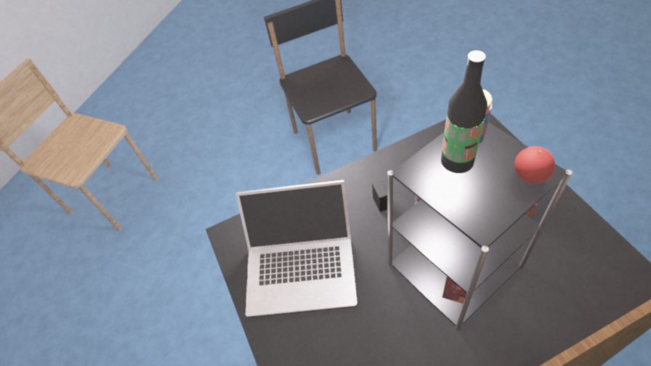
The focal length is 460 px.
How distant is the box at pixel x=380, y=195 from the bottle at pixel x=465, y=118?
Best guess: 0.62 m.
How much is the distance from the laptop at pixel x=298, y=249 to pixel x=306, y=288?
About 0.14 m.
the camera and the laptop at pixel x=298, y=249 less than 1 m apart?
No
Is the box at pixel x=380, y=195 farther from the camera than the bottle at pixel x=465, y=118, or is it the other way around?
Farther: the box
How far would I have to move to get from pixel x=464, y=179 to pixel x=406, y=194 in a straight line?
They're about 0.56 m apart.
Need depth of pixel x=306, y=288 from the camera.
It's roughly 1.42 m from the lens.
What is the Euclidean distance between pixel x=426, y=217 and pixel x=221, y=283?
1.46 m
